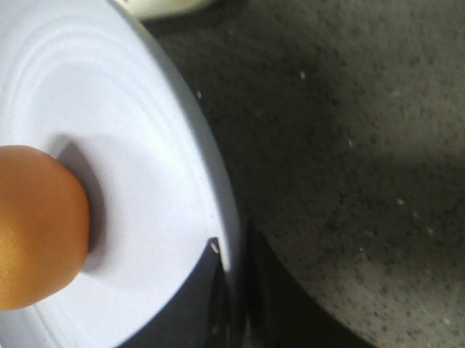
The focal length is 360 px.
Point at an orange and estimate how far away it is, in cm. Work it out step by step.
Location: (44, 206)
Opposite edges: (44, 153), (44, 297)
Size in the image = 297 - 153 = 144 px
Real size ~ 6.4 cm
Distance = focal length * real size / size in the image = 360 * 6.4 / 144 = 16.0 cm
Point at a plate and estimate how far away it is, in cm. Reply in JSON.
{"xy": [94, 96], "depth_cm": 15.3}
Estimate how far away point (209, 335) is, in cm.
6.5
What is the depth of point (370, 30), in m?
0.17
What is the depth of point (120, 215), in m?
0.16
